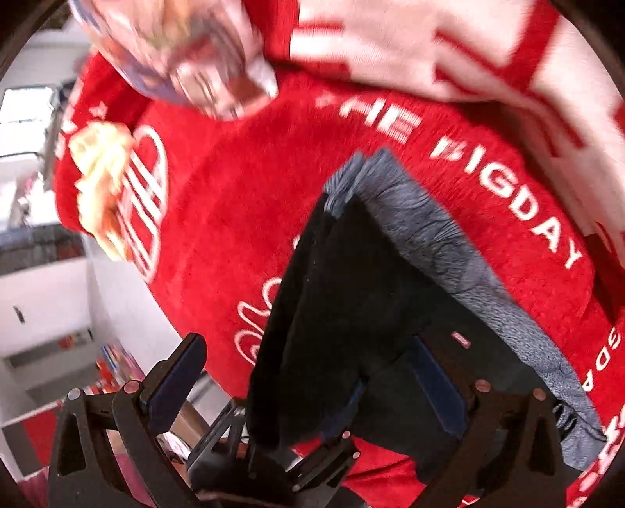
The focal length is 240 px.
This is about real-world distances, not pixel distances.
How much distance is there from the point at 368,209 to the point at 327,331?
0.304 ft

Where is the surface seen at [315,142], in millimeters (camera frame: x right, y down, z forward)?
(5, -108, 195)

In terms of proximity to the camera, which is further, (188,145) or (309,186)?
(188,145)

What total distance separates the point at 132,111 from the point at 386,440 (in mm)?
651

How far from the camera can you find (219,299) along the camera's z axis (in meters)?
0.271

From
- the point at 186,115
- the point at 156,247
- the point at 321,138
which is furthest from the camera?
the point at 156,247

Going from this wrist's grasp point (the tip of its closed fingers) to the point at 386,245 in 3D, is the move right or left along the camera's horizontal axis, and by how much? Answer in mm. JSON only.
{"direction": "right", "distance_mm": 53}

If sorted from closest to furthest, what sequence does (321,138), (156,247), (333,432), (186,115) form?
(333,432), (321,138), (186,115), (156,247)

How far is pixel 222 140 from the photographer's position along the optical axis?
0.782 feet

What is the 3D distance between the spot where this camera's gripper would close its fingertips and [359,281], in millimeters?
57

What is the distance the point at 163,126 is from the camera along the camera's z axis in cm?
28.9

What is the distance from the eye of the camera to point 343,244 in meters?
0.168

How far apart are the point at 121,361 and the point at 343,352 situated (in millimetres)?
2275

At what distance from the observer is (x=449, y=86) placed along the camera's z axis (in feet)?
0.368

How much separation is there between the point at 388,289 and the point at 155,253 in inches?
13.75

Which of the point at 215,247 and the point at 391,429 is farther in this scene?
the point at 215,247

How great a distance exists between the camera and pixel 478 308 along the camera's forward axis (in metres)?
0.140

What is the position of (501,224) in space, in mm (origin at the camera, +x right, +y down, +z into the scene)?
(152, -32, 146)

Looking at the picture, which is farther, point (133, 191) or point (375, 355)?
point (133, 191)

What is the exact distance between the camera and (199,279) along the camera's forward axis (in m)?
0.284

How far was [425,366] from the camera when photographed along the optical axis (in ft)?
0.311

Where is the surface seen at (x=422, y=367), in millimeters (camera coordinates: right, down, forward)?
(53, 48, 99)

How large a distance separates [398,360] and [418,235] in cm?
9.6

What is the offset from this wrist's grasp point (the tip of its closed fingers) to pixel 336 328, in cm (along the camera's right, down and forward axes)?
(1.8, 1.0, 4.3)

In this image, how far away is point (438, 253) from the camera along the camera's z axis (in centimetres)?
15.2

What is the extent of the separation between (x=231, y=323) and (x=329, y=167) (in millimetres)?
201

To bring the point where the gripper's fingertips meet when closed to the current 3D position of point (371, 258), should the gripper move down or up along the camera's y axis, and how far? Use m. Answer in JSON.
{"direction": "up", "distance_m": 0.041}
